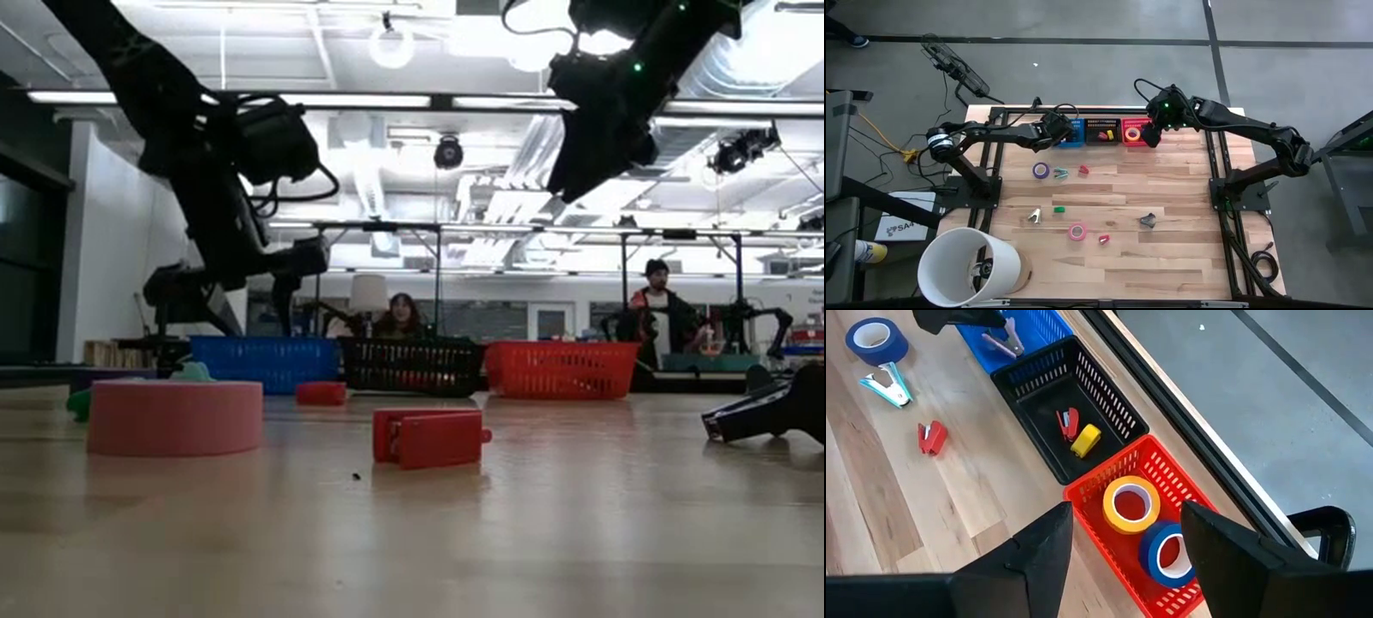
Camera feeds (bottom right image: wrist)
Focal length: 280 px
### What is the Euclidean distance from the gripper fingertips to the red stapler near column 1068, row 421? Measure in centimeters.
The fingertips are 24.6 cm from the red stapler near column 1068, row 421.

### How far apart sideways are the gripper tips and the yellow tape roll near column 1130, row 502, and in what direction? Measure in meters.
0.021 m to the right or so.

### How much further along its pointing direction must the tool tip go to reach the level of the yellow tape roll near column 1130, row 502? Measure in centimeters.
About 18.7 cm along the axis.

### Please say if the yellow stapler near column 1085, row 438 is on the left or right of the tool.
left

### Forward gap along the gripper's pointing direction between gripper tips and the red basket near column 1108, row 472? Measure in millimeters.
Still 177 mm.

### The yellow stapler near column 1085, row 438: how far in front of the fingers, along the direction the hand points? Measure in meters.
It's 0.216 m.

